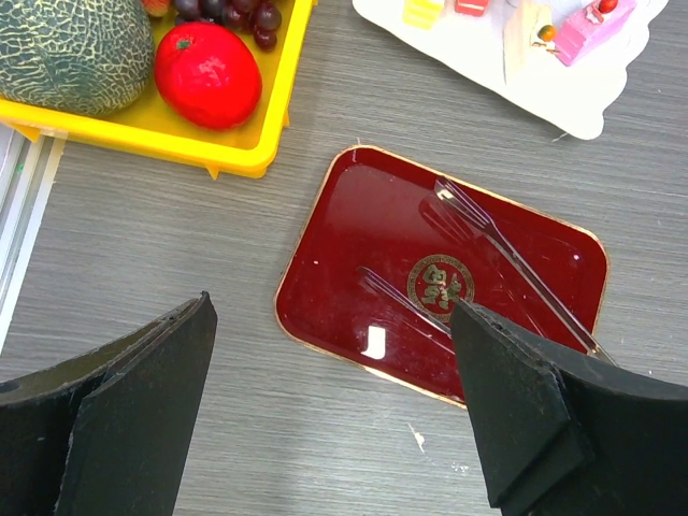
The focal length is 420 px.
Looking at this photo, would you say the surface at 169,488 is nearer to the camera than the surface at 118,213? Return a boolean.
true
Say the depth of the surface at 129,355. Roughly is fine.
9 cm
From this vantage point, how far off is the surface at 669,134? Roughly is fine.
39 cm
